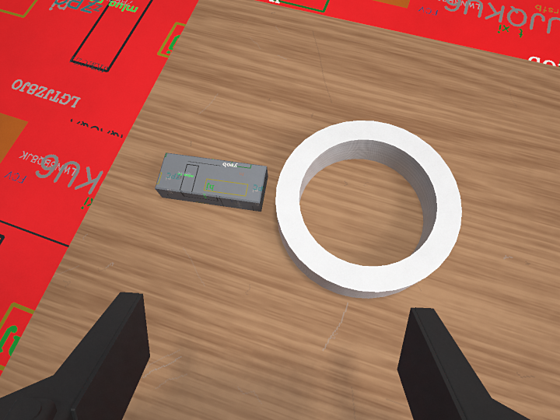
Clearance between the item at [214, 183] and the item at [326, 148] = 0.009 meters
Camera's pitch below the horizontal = 69°
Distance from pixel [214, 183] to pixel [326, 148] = 0.069 meters
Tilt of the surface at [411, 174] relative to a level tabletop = 90°
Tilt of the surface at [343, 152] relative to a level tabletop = 90°
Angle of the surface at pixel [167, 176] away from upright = 90°
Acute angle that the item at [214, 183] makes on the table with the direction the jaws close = 6°
